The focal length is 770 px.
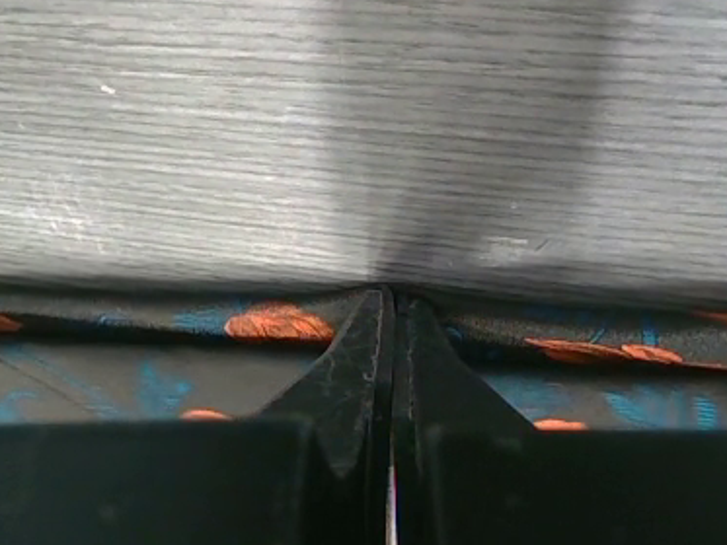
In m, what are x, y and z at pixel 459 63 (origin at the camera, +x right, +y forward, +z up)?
(0.014, 0.107, 0.030)

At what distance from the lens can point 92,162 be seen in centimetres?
14.3

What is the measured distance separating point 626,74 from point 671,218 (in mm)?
28

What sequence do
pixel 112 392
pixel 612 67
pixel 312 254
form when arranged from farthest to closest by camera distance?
pixel 112 392 → pixel 312 254 → pixel 612 67

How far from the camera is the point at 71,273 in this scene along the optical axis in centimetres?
17.2

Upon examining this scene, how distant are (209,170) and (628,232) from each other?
7.3 centimetres

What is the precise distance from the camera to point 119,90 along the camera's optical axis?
128 mm

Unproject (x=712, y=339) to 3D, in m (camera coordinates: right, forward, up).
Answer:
(0.060, 0.128, -0.012)

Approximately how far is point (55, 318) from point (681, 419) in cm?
13.3

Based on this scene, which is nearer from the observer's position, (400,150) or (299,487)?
(299,487)

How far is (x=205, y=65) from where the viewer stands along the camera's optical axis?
0.119m

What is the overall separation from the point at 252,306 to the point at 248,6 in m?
0.068

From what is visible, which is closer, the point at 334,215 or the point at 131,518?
the point at 131,518

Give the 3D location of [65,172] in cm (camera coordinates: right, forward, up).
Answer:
(-5.6, 14.7, 1.9)

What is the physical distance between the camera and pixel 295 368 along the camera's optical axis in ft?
0.532

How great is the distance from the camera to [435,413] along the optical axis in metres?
0.086

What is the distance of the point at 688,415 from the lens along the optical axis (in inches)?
5.33

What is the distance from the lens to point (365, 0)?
103 mm

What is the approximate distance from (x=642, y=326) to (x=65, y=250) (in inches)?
4.64

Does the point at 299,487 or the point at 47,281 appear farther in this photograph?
the point at 47,281

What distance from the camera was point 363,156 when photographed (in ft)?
0.411

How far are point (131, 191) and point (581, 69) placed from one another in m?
0.087

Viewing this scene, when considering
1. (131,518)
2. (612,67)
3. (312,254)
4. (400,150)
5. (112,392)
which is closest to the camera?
(131,518)
